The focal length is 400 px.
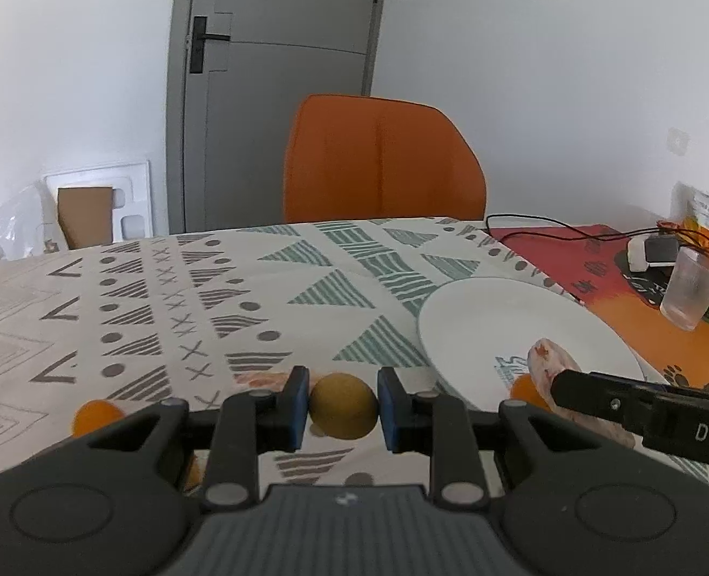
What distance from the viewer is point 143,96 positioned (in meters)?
1.26

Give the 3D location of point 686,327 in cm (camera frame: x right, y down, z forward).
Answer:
(48.0, 5.9, 43.2)

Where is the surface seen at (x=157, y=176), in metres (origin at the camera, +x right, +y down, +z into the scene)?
(-0.795, -0.449, 1.447)

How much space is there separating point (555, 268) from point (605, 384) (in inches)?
17.28

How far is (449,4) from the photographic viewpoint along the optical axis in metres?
1.12

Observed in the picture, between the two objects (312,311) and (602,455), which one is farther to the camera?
(312,311)

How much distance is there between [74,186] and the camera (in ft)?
4.14

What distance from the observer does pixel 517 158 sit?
104.9cm

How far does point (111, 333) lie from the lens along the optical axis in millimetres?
287

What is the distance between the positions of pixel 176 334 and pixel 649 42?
3.428ft

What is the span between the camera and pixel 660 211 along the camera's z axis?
687mm

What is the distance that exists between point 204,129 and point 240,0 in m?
0.55

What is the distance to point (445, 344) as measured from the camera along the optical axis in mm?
305

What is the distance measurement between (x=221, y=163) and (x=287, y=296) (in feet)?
4.47

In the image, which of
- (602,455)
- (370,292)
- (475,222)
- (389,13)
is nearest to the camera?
(602,455)

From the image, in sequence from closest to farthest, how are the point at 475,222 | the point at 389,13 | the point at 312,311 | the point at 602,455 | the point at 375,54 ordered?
the point at 602,455 < the point at 312,311 < the point at 475,222 < the point at 389,13 < the point at 375,54

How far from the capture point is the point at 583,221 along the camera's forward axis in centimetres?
88.6

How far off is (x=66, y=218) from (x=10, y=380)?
1.42 metres

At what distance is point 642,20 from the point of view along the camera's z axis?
23.02 inches

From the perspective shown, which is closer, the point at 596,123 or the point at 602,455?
the point at 602,455

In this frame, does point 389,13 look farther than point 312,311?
Yes

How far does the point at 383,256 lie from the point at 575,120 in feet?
2.49

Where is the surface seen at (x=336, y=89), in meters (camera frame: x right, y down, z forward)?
(-0.075, -0.859, 1.597)
